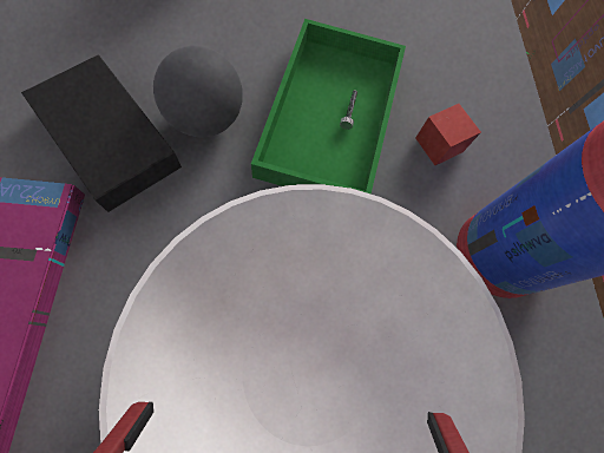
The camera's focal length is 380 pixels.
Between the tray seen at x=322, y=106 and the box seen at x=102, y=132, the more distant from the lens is the tray.
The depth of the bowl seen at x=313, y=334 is 23 centimetres.
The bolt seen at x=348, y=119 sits 27 centimetres from the camera.
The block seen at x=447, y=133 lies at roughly 25 centimetres from the camera.
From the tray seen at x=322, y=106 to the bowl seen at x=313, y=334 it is 16 centimetres.
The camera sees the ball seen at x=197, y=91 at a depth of 22 centimetres.
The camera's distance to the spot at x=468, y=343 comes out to 20 centimetres.
